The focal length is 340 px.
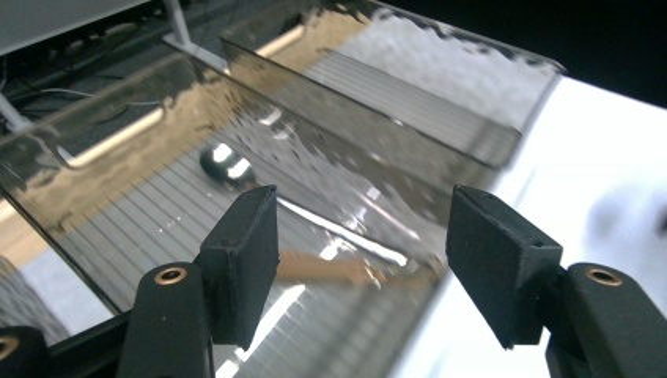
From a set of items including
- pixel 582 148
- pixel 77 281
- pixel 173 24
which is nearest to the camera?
pixel 77 281

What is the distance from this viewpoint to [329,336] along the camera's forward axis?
0.216 metres

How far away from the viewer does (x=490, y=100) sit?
34.1 cm

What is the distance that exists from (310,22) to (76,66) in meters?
1.589

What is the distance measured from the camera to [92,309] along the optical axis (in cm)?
21.9

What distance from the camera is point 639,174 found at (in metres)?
0.316

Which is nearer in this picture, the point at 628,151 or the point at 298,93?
the point at 298,93

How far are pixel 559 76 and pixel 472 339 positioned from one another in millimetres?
222

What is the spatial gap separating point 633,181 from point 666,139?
9.0 centimetres

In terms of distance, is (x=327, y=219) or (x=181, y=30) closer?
(x=327, y=219)

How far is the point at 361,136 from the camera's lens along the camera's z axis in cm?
26.1

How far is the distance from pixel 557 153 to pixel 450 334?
0.721ft

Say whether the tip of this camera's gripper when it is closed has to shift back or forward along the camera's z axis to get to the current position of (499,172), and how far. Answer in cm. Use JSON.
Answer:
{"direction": "forward", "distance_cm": 9.6}

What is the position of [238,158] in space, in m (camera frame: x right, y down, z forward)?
(-0.083, -0.026, 0.301)

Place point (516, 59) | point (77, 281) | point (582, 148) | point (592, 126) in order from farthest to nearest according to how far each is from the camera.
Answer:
point (592, 126), point (582, 148), point (516, 59), point (77, 281)

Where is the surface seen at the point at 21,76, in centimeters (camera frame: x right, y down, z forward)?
(-130.7, -47.0, 142.4)

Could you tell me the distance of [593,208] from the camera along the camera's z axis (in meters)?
0.289

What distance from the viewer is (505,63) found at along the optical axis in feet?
1.021

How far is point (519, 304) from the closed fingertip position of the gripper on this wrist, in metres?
0.054

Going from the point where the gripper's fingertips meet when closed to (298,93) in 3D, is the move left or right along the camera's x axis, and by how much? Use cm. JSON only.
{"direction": "left", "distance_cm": 3.8}

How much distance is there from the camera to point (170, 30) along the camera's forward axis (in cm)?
169.8

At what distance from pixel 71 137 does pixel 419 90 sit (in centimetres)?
32.2

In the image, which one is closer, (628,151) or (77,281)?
(77,281)

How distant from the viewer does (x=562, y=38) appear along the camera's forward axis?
63.1cm

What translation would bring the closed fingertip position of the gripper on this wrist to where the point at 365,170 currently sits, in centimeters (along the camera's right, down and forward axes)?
(1.6, -2.0, 15.3)

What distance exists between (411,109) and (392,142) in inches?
5.10

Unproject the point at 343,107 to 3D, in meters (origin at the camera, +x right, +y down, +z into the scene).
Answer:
(0.009, -0.060, 0.254)
